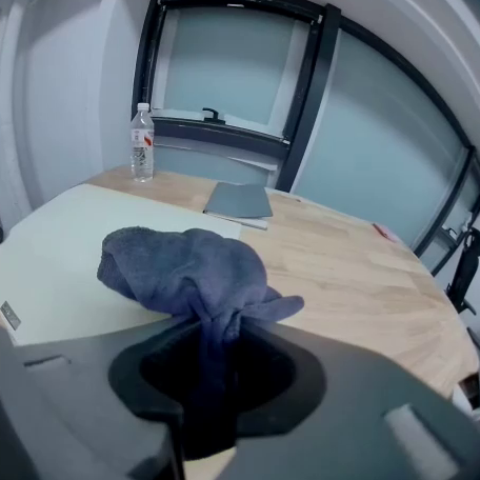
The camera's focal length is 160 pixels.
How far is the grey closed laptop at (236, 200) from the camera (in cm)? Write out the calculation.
Physical size ≈ 15.4 cm
Opposite edges: (208, 199), (269, 202)
Size in pixels = √((269 − 208)² + (202 − 199)²) = 61 px
Depth = focal length × physical size / size in pixels = 160 × 15.4 / 61 = 40.4 cm
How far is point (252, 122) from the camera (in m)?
0.768
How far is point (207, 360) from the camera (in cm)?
9.6
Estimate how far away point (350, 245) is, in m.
0.376
